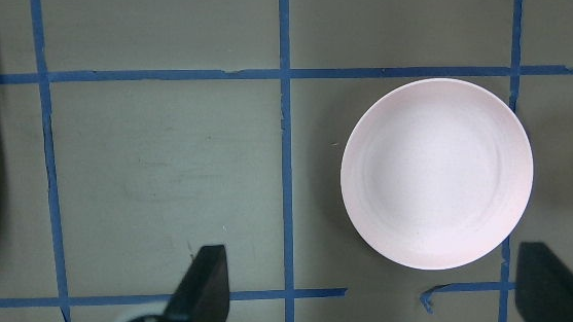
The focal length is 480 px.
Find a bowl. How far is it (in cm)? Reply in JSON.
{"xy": [436, 173], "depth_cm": 50.6}
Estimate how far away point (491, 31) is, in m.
0.494
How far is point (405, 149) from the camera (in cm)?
50.0
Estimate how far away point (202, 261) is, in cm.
13.4
